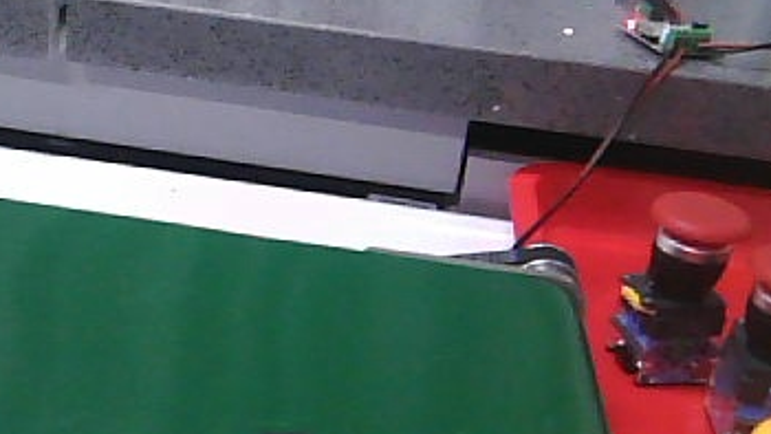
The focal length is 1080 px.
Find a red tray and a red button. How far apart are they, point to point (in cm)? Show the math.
Red tray: at (661, 432), depth ≈ 42.8 cm
Red button: at (701, 221), depth ≈ 42.4 cm
Difference in the image plane ≈ 8.4 cm
Depth difference = 42.8 - 42.4 = 0.4 cm
Straight-line distance = √(difference in the image plane² + depth difference²) = √(8.4² + 0.4²) = 8.4 cm
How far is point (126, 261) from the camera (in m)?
0.375
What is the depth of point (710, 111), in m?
0.536
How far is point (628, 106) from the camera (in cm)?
52.7
